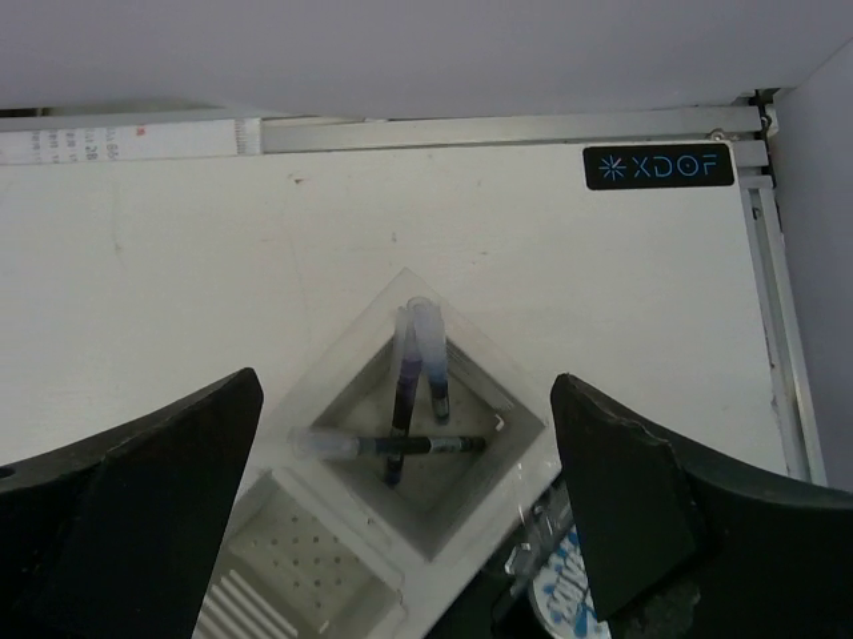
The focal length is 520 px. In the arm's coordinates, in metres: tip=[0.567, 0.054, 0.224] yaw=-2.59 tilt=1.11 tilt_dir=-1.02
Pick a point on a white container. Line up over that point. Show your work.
White container: at (500, 401)
Going straight down, the gripper lands at: (413, 409)
Error right in the image ≈ 0.039 m
Error up in the image ≈ 0.003 m
Image right, in the arm's axes = (cos(yaw), sin(yaw)) = (cos(-2.59), sin(-2.59)) = (-0.852, -0.524)
Image up, in the arm's axes = (-sin(yaw), cos(yaw)) = (0.524, -0.852)
Move = error right · image right + error up · image up = 0.039 · (-0.852, -0.524) + 0.003 · (0.524, -0.852) = (-0.032, -0.023) m
Goal = tip + move = (0.567, 0.054) + (-0.032, -0.023) = (0.535, 0.031) m
Distance to move = √((-0.032)² + (-0.023)²) = 0.039 m
Lined up to begin with (within 0.02 m)? 0.039 ≥ 0.02, so no
